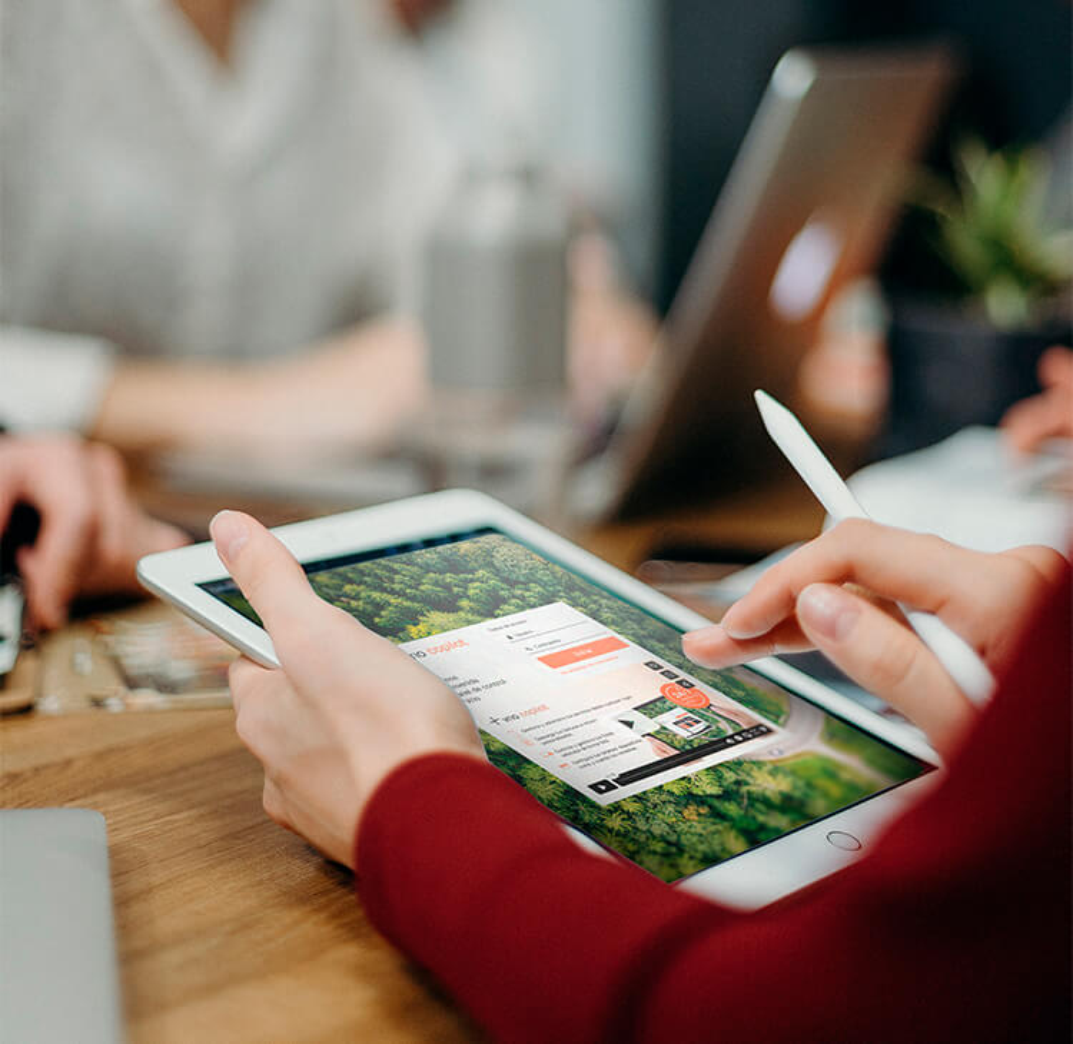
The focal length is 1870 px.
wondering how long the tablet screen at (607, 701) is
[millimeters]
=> Roughly 217 mm.
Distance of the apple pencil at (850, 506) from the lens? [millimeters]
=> Roughly 625 mm.
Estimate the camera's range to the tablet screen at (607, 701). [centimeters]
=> Roughly 60.3 cm.
